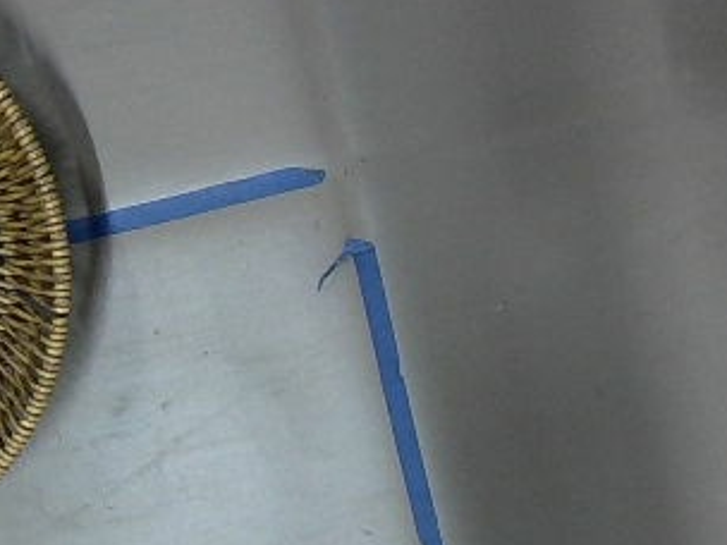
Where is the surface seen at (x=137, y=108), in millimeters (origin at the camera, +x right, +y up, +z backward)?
(-93, 67, -466)

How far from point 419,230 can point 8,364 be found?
0.598 ft

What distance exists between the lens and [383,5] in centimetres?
45.9

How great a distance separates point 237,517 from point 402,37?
0.220 metres

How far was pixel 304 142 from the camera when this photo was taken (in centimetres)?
46.8

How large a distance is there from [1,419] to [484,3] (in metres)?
0.262

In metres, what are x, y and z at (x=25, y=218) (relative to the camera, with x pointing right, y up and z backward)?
(-0.137, 0.022, -0.454)

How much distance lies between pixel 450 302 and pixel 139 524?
17.1 centimetres

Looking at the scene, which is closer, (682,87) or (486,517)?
(682,87)

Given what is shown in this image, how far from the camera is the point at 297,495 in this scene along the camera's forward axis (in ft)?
1.613

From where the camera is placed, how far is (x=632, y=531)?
494 millimetres

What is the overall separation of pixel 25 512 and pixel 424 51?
266 millimetres

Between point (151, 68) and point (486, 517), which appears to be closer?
point (151, 68)

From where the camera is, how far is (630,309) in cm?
47.8

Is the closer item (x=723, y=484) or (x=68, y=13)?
(x=68, y=13)

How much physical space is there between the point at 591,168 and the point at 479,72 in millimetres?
61

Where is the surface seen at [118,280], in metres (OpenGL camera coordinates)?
(-0.105, -0.004, -0.477)

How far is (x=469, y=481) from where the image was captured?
0.490 metres

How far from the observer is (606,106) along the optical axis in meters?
0.465

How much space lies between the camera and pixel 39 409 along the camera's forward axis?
1.456 ft

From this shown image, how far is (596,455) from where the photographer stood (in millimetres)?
488
